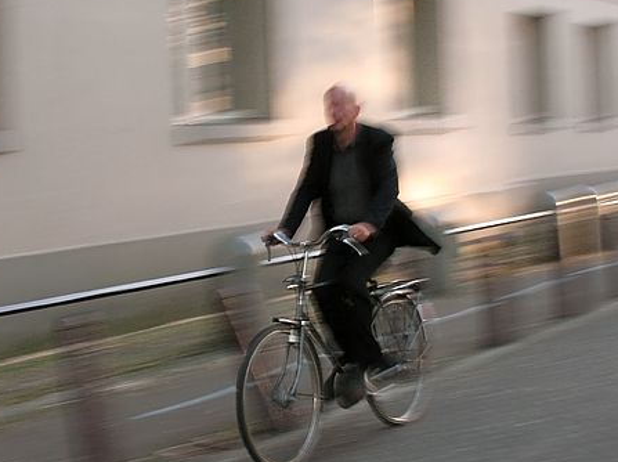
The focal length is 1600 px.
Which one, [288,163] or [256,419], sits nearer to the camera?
[256,419]

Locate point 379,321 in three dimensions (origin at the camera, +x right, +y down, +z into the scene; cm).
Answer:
(38, 49, 857)

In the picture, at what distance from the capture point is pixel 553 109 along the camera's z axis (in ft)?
90.5

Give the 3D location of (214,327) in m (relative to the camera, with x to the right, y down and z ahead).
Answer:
(-0.50, 0.51, 8.52)

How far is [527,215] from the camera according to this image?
12.8m

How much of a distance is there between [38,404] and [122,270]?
646cm

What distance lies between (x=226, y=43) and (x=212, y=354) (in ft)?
27.9

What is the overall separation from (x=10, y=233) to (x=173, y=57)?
3.20m

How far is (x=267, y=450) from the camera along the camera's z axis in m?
7.54

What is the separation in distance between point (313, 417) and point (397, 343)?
3.35 ft

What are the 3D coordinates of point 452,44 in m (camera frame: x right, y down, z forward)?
(1.81, -2.34, 20.29)

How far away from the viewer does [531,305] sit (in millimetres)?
12906

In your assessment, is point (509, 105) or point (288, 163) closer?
point (288, 163)

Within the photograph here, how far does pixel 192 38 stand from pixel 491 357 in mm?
5678

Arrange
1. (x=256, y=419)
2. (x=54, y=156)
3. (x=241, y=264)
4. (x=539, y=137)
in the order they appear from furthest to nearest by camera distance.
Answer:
(x=539, y=137) → (x=54, y=156) → (x=241, y=264) → (x=256, y=419)

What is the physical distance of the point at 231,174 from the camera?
15.6m

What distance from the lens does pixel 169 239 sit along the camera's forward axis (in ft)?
48.2

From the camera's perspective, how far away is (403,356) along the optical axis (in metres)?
8.81

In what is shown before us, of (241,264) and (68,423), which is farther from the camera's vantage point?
(241,264)

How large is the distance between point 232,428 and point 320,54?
363 inches

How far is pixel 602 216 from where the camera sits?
47.1 ft

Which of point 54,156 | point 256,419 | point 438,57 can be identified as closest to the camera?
point 256,419

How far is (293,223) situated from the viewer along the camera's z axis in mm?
8138
